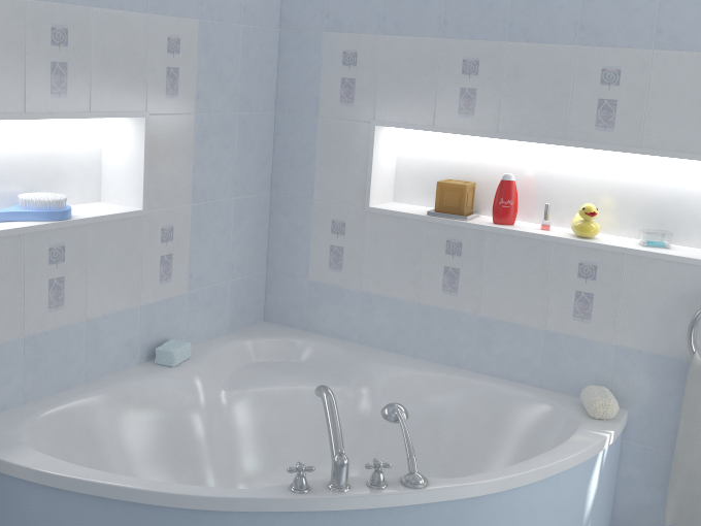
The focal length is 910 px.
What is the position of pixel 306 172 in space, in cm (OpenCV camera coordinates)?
(-18, -37, 369)

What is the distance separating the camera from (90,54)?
2822mm

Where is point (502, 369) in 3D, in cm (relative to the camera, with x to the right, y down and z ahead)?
(56, 39, 338)

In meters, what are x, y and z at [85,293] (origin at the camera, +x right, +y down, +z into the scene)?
(-0.86, 0.10, 2.98)

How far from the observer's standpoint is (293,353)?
3696mm

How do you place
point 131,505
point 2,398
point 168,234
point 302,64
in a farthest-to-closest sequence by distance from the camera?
point 302,64 → point 168,234 → point 2,398 → point 131,505

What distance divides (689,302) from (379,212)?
118cm

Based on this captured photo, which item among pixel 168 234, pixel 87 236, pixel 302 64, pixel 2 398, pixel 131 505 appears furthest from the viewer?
pixel 302 64

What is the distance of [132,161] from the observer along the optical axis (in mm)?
3133

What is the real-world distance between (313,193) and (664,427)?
5.19 ft

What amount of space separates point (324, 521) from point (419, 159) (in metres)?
1.67

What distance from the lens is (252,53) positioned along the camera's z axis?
3.52 meters

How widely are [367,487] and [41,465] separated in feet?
2.84

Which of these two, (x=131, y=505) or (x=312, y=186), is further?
(x=312, y=186)

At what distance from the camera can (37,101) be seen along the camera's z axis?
2682 mm

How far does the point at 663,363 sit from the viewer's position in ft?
10.1

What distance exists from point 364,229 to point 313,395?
0.68 meters

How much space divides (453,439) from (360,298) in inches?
26.6

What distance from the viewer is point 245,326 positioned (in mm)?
3804

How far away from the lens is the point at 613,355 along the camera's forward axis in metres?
3.17

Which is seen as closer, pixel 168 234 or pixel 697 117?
pixel 697 117

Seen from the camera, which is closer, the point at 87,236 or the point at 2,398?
the point at 2,398

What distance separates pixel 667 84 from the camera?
2.93 meters
